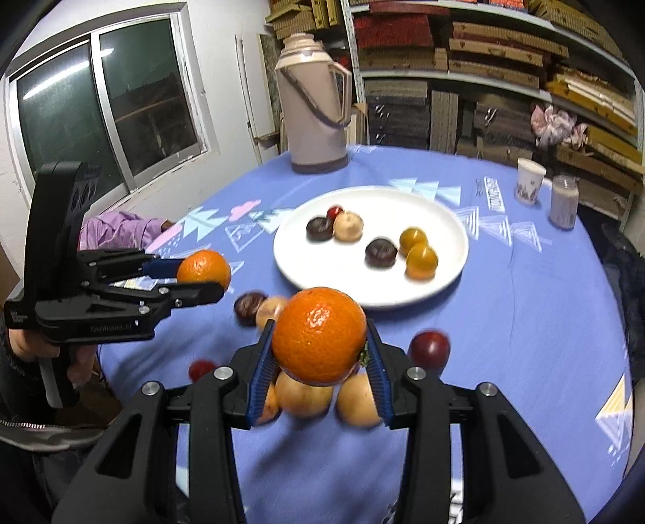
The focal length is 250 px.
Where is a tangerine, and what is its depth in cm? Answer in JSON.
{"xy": [321, 328], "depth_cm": 9.4}
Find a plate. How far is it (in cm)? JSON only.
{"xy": [334, 264], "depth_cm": 31.9}
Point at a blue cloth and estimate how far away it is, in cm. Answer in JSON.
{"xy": [531, 277], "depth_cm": 24.7}
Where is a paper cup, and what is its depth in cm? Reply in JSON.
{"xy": [523, 190], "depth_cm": 37.9}
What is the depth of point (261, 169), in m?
0.695
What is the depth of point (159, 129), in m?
1.101
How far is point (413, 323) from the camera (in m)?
0.241
